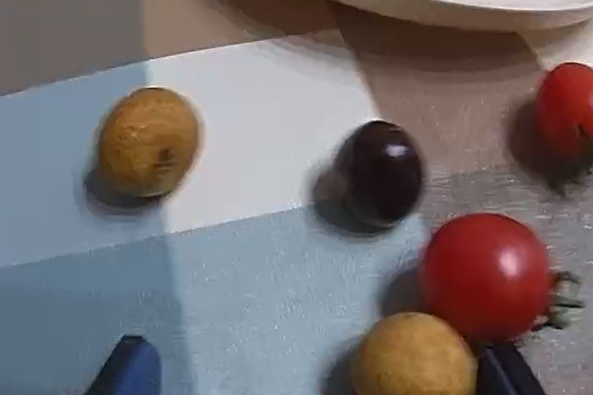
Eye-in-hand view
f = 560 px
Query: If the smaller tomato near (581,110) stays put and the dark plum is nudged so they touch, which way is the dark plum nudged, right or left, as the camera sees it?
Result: right
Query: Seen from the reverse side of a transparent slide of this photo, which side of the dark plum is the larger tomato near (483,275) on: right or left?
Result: left
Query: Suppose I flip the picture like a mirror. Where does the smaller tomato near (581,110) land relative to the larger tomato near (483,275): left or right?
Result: left
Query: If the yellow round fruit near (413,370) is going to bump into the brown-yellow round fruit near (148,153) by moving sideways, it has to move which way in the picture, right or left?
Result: left
